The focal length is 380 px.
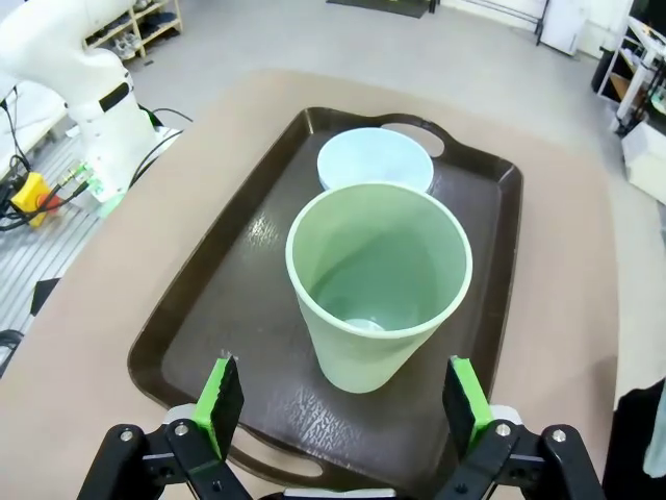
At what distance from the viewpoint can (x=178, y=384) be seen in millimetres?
291

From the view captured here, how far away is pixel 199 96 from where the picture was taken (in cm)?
204.9

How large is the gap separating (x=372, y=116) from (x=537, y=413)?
1.376ft

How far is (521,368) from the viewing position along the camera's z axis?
304 mm

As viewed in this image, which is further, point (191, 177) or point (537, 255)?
point (191, 177)

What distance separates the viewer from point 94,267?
0.360m

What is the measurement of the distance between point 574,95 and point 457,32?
1.090 meters

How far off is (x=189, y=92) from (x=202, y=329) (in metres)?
2.225

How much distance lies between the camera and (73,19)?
0.333 m

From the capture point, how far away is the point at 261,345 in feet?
1.028

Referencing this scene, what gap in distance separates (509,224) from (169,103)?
223.9 cm

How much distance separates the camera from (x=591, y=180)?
447mm

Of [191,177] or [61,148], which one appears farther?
[61,148]

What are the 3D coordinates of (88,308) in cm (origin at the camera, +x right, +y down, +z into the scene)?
(-25.9, 5.2, 33.2)

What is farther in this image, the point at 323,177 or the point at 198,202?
the point at 198,202

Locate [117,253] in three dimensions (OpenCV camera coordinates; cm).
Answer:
(-24.4, -0.6, 37.0)

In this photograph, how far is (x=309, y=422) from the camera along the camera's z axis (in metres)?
0.277
